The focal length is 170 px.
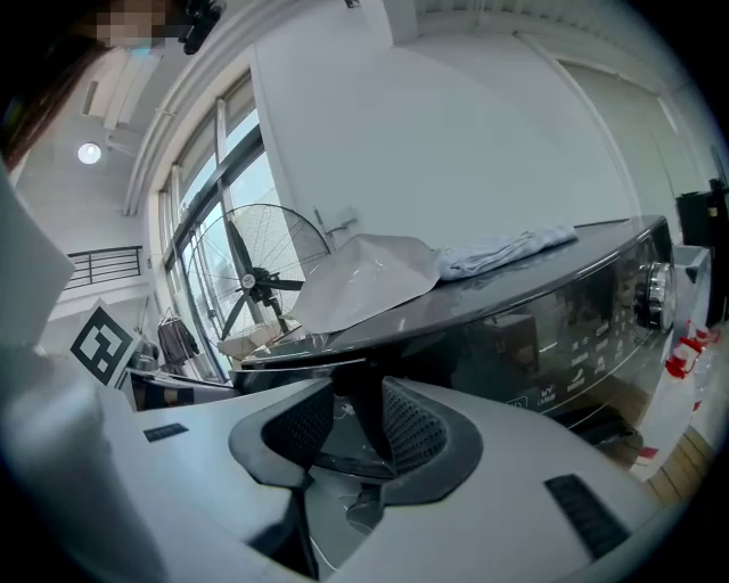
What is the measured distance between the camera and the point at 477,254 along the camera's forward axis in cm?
17.6

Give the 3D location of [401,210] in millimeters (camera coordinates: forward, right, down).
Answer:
(763, 185, -394)

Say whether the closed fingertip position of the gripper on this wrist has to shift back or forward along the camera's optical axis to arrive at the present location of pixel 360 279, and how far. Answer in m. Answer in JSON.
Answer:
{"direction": "forward", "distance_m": 0.071}

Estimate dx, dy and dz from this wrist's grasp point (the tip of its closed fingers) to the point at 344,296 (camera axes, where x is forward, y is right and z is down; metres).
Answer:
(0.064, -0.011, -0.049)

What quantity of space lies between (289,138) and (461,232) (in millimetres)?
1161

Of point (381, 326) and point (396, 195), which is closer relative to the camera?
point (381, 326)

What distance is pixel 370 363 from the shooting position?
10.1 cm

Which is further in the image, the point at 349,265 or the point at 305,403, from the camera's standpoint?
the point at 349,265

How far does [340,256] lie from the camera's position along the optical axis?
0.175 m

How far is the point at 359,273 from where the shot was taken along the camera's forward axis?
17.8 cm

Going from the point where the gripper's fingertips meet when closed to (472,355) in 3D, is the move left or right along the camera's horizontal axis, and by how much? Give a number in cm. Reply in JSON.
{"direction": "right", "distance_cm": 7.9}

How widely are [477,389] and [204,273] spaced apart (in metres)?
2.635

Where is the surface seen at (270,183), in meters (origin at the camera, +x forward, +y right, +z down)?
(1.274, -0.815, -0.968)

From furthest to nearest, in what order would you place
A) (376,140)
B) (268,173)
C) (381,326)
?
(268,173)
(376,140)
(381,326)

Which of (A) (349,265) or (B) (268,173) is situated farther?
(B) (268,173)

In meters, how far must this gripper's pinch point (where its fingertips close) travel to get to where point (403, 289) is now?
0.112

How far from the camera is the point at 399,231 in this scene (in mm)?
786

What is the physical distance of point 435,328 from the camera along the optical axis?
0.102 m

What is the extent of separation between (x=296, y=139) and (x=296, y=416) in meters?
1.309

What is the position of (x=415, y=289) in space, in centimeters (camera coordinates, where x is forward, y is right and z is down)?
(19.2, 6.0, -0.4)

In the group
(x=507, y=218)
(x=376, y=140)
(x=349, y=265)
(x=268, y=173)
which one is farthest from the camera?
(x=268, y=173)

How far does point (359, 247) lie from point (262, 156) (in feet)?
6.211

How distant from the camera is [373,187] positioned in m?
0.775

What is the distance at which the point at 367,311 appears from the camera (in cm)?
17.3

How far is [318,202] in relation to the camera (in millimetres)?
863

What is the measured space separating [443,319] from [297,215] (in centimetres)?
82.5

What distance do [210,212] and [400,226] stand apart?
2.259 m
